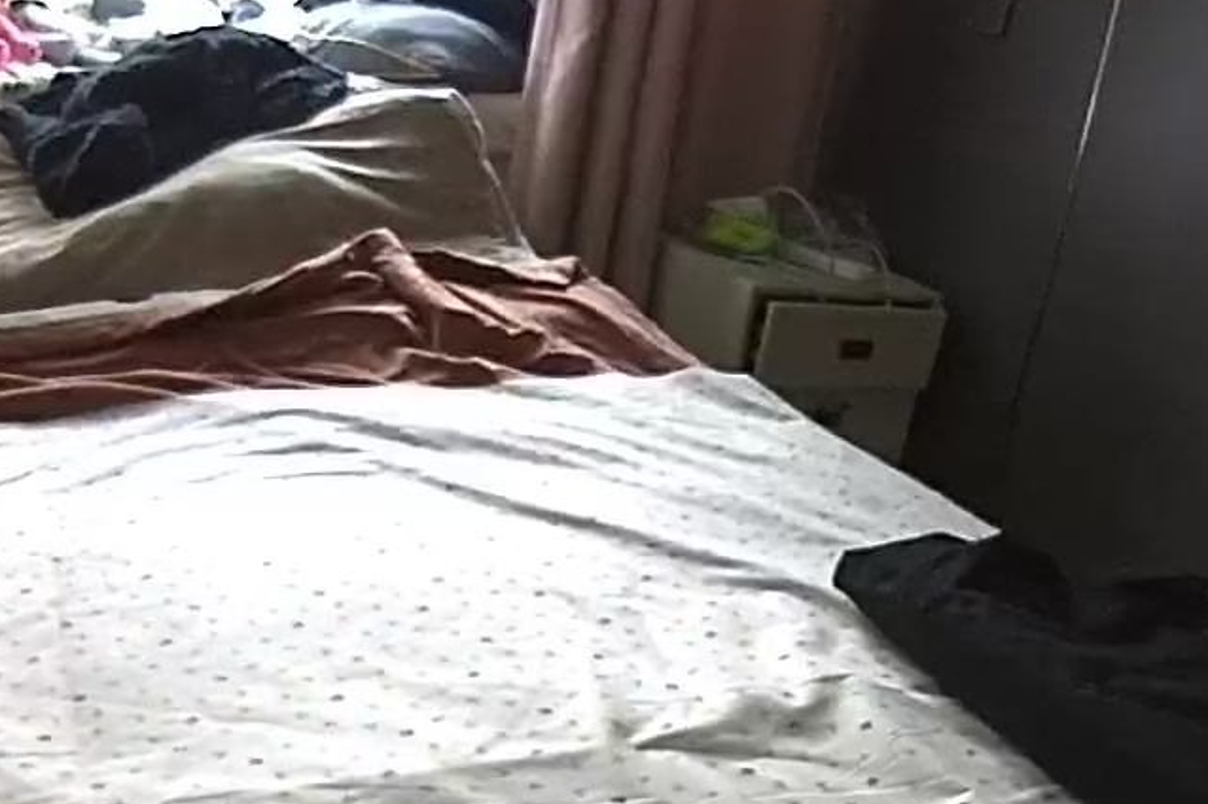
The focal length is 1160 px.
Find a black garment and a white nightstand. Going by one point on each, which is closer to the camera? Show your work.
Black garment: pixel (93, 139), depth ≈ 115.4 cm
White nightstand: pixel (851, 352), depth ≈ 187.5 cm
Comparison: 115.4 < 187.5
Answer: black garment
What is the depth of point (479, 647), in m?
0.676
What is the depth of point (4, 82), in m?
1.441
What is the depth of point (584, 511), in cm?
86.4
